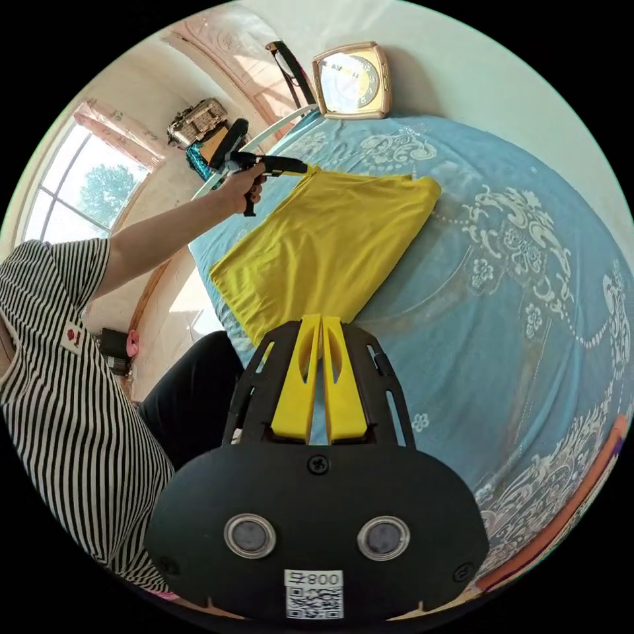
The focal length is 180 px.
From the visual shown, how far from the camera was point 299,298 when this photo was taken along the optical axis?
35.3 centimetres

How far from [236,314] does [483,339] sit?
0.484m

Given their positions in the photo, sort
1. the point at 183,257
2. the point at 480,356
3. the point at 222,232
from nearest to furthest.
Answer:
the point at 480,356 < the point at 222,232 < the point at 183,257

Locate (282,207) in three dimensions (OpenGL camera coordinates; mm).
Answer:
(-102, 316, -447)

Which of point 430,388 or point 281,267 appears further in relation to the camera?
point 281,267

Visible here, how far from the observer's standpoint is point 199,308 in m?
1.680

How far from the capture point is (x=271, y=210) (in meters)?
0.529

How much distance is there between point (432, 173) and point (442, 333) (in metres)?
0.422

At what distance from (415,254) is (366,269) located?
0.337 feet

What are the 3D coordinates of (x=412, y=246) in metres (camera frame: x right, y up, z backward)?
(0.179, 0.147, -0.316)

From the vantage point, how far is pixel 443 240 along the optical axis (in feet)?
0.959

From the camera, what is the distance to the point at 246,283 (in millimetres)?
404

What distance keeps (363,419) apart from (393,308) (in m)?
0.271

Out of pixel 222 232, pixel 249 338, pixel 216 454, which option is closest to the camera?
pixel 216 454

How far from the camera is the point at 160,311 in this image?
2.181 metres

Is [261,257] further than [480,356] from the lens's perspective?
Yes

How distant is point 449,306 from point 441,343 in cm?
6.6

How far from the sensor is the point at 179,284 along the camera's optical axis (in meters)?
2.095

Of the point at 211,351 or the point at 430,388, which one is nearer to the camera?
the point at 430,388

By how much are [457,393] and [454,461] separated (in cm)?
10.9

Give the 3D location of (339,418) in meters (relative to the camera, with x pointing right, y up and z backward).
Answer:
(0.007, -0.036, -0.064)

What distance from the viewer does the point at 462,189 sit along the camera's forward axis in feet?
0.953

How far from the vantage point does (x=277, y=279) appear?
381 mm
